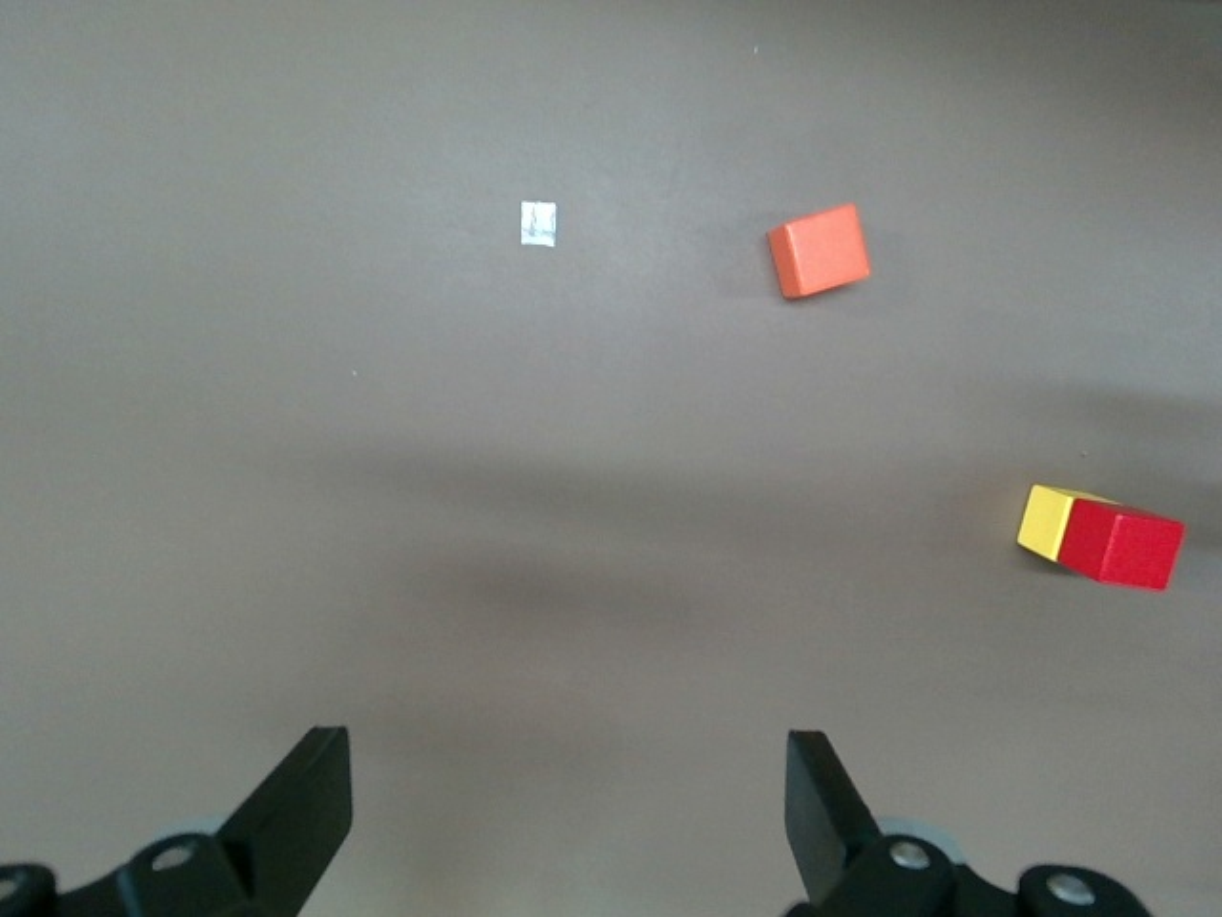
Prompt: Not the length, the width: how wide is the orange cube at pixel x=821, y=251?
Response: Approximately 2.4 in.

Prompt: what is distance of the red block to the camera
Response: Approximately 19.1 in.

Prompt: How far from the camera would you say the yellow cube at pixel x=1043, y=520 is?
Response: Approximately 21.9 in.

